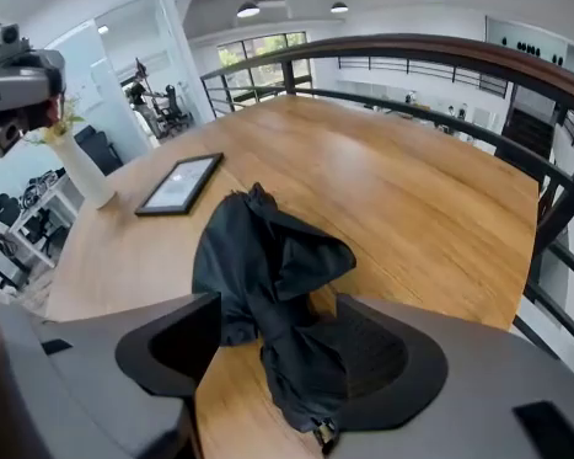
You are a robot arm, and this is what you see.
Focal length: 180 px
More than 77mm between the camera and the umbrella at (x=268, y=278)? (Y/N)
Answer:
Y.
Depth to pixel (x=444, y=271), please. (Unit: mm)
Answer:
I'd say 179mm.
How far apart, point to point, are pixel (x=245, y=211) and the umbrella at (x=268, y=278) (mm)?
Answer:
My estimate is 68mm.
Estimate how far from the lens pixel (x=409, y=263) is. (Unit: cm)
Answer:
Approximately 19.5cm.
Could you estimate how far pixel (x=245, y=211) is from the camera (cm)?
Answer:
Approximately 17.6cm.
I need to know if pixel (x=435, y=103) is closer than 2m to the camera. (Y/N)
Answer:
N.
